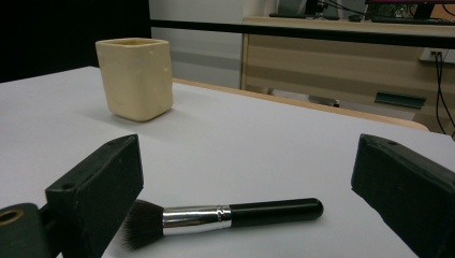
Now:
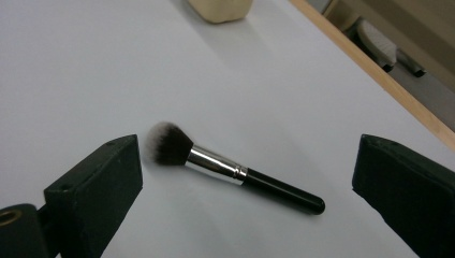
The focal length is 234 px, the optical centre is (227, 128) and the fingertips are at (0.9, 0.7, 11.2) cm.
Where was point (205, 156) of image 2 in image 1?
[181, 213]
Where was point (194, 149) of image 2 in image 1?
[167, 212]
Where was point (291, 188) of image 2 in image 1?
[282, 202]
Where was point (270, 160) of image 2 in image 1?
[249, 193]
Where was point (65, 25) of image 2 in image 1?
out of view
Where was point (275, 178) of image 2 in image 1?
[262, 202]
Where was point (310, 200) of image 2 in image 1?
[306, 204]
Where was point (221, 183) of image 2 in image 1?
[210, 234]
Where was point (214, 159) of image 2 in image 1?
[191, 212]
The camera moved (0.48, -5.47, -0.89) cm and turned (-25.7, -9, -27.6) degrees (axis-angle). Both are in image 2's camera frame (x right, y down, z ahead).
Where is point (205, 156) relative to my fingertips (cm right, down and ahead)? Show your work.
Match in image 1: (181, 213)
Lens distortion: small
Corrected for the turn = (181, 213) rotated by (25.7, 9, 27.6) degrees = (211, 87)
Disparity in y = 87 − 156 = -69 px
Pixels from centre = 87 − 128 = -41 px
Depth = (focal length × move down − pixels from centre × move ahead) / disparity = (234 × (-5.47) − (-41) × (-0.89)) / (-69) = (-1279.98 − 36.49) / (-69) = -1316.47 / (-69) = 19.1 cm
Right of the camera = (x − centre x) × depth / focal length = (205 − 227) × 19.1 / 234 = -1.8 cm
Down from the camera = (y − centre y) × depth / focal length = (156 − 128) × 19.1 / 234 = 2.3 cm
From the fingertips = (right, down, depth) − fingertips = (-1.8, 2.3, 19.1) − (0.9, 0.7, 11.2) = (-2.7, 1.6, 7.9) cm
If I closed now, would that point be between the fingertips? no
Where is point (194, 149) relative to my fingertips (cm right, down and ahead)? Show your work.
Match in image 1: (167, 212)
Lens distortion: small
Corrected for the turn = (167, 212) rotated by (25.7, 9, 27.6) degrees = (200, 80)
Disparity in y = 80 − 149 = -69 px
Pixels from centre = 80 − 128 = -48 px
Depth = (focal length × move down − pixels from centre × move ahead) / disparity = (234 × (-5.47) − (-48) × (-0.89)) / (-69) = (-1279.98 − 42.72) / (-69) = -1322.7 / (-69) = 19.2 cm
Right of the camera = (x − centre x) × depth / focal length = (194 − 227) × 19.2 / 234 = -2.7 cm
Down from the camera = (y − centre y) × depth / focal length = (149 − 128) × 19.2 / 234 = 1.7 cm
From the fingertips = (right, down, depth) − fingertips = (-2.7, 1.7, 19.2) − (0.9, 0.7, 11.2) = (-3.6, 1.0, 8.0) cm
If I closed now, would that point be between the fingertips? no
